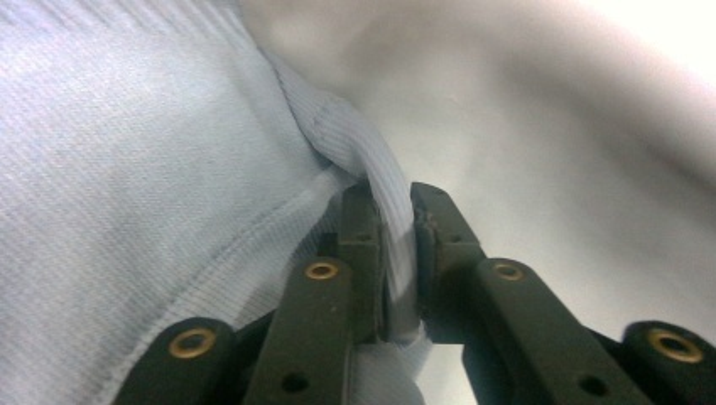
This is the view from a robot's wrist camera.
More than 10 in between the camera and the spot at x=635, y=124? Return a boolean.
false
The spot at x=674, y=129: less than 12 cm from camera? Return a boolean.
false
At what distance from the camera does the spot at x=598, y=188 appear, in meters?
0.145 m
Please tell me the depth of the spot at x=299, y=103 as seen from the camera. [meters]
0.123 m
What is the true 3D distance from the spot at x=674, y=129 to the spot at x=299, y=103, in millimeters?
163 mm
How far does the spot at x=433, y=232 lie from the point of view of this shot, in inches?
3.4 in
